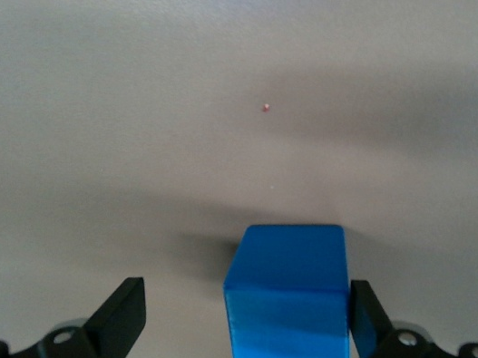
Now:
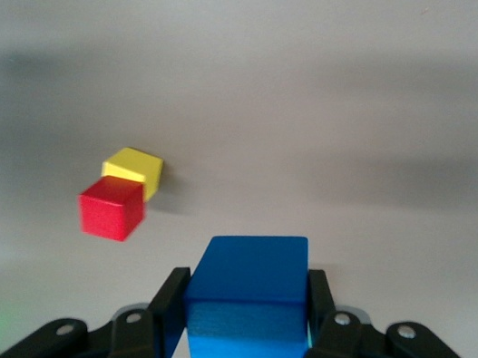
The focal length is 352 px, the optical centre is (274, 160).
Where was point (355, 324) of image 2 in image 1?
on the gripper
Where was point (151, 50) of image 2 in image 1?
out of view
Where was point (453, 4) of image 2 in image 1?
[322, 108]
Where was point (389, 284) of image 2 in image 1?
out of view
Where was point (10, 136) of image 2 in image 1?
out of view
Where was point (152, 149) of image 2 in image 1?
out of view
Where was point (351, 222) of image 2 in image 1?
out of view
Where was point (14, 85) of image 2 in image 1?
out of view
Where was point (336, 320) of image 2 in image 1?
on the gripper
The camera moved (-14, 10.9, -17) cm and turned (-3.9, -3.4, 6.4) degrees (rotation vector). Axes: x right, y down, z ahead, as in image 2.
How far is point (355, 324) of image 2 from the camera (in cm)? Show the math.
Match in image 1: it moves with the camera, so can't triangulate
Estimated depth ≈ 11.2 cm
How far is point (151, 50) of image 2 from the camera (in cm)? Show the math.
Match in image 1: out of view, so can't triangulate
Estimated depth ≈ 38.3 cm
